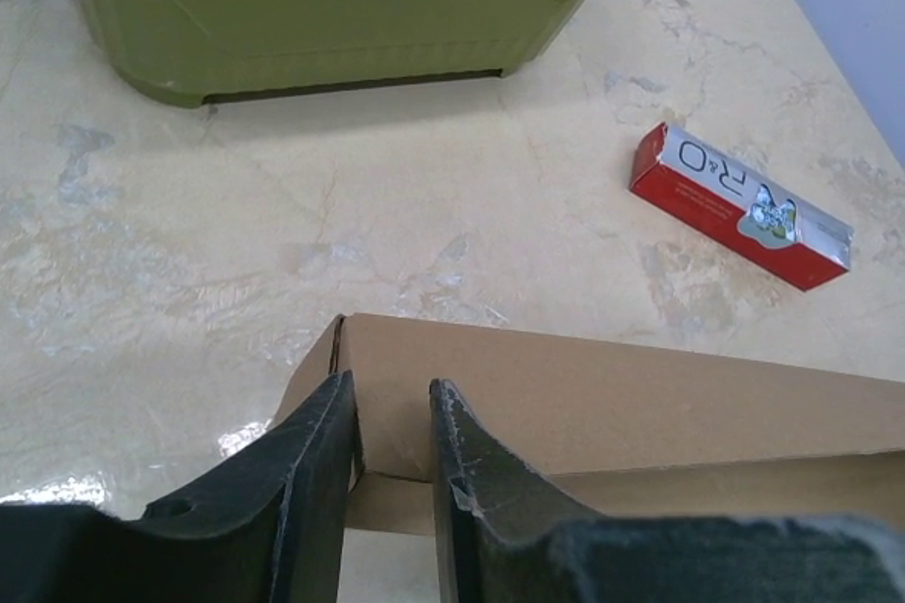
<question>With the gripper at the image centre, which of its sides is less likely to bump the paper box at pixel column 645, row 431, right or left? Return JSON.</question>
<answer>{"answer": "left"}</answer>
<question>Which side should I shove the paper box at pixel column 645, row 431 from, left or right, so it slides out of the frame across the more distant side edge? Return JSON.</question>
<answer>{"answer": "right"}</answer>
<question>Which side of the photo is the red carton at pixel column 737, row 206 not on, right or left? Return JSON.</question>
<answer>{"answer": "left"}</answer>
